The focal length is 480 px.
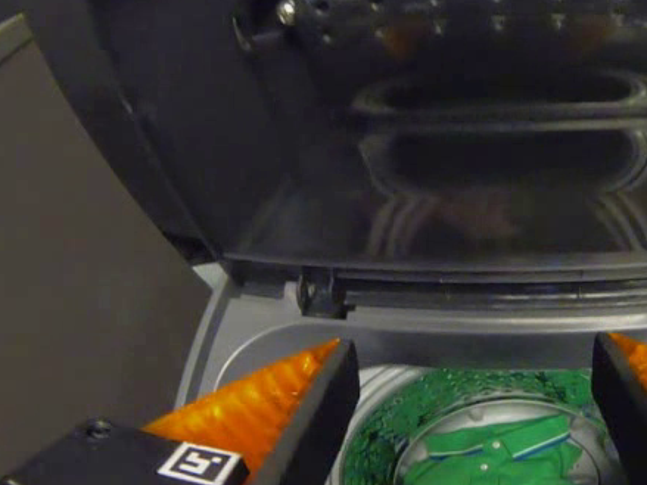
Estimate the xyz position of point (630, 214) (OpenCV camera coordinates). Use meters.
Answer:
(0.146, -0.010, 0.195)

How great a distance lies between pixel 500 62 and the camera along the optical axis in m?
0.151

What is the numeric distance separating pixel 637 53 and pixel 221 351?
31.8 cm

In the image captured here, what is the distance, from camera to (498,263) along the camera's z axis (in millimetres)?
252

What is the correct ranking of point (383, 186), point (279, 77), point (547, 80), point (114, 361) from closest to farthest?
point (547, 80), point (279, 77), point (383, 186), point (114, 361)

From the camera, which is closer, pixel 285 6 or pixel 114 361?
pixel 285 6

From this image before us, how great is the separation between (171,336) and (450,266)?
200mm

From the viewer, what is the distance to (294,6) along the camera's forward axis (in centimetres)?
15.9

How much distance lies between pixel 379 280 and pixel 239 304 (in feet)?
0.367

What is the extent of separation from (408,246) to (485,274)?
0.162 ft

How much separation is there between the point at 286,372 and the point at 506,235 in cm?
14.7

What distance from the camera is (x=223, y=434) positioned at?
108mm

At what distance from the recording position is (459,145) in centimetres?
19.1

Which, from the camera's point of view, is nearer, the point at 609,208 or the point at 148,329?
the point at 609,208

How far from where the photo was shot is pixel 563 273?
0.806ft

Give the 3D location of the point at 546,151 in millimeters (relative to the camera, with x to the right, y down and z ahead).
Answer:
(92, -42, 179)

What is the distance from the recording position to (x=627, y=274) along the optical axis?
233 mm

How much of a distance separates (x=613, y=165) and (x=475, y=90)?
0.246 ft

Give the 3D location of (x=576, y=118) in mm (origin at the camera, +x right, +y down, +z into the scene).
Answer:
(99, -54, 161)

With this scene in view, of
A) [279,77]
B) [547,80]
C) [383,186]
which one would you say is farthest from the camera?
[383,186]

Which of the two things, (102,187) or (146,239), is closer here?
(102,187)

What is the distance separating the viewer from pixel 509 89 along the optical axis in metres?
0.160

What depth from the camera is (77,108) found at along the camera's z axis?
823 millimetres
